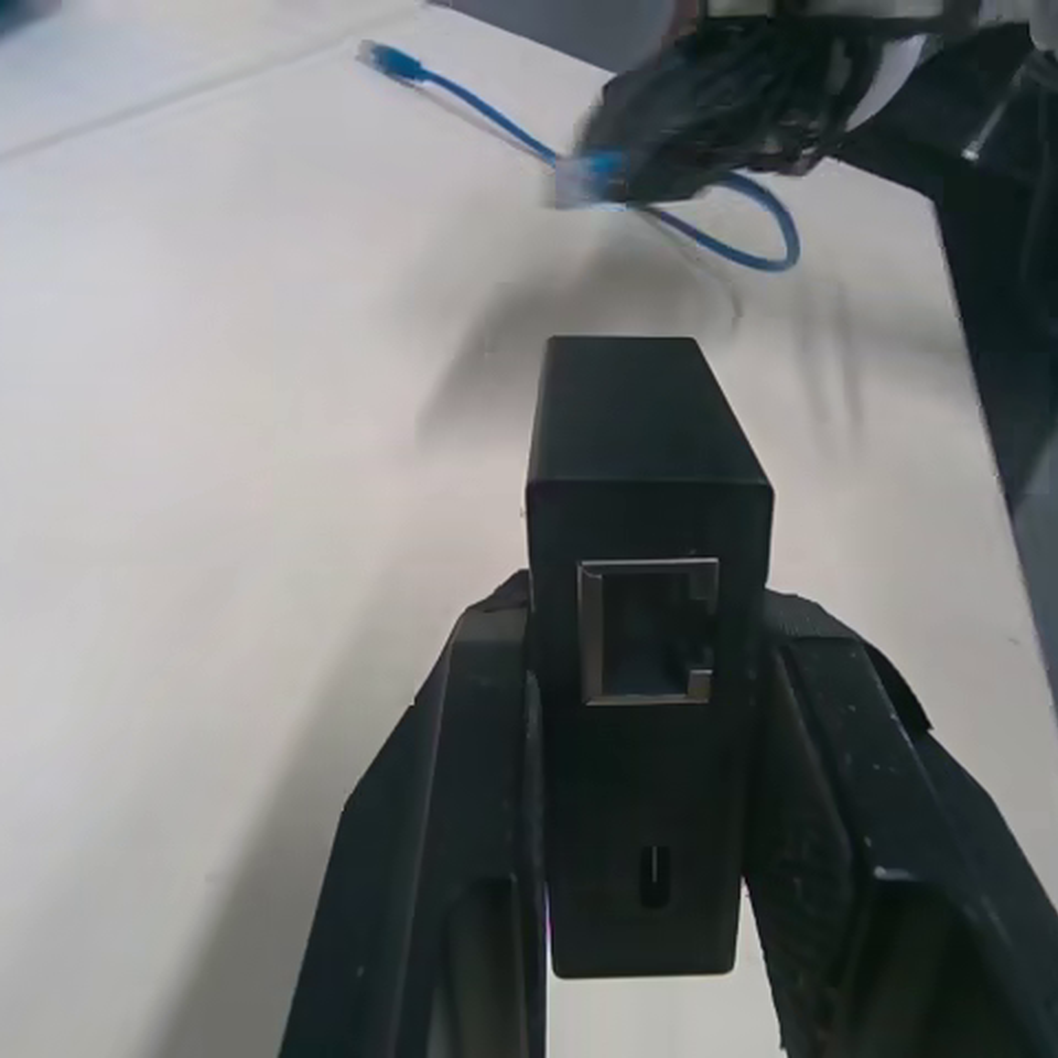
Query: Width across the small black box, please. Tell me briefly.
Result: Looks like 0.7 in.
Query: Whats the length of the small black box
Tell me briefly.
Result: I'd guess 2.9 in.
